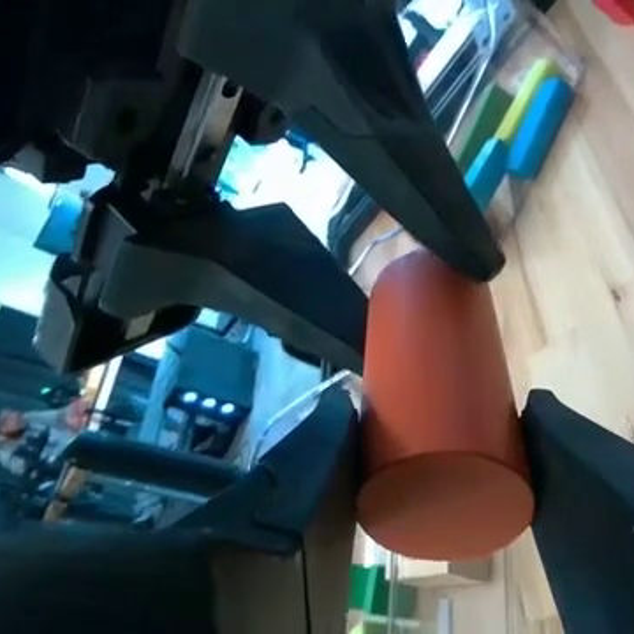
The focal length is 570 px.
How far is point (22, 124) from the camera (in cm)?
13.4
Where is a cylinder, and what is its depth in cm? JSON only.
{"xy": [444, 499], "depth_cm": 9.0}
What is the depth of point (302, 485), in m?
0.07
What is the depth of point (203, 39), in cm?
10.8
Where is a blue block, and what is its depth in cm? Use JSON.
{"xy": [550, 103], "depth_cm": 42.4}
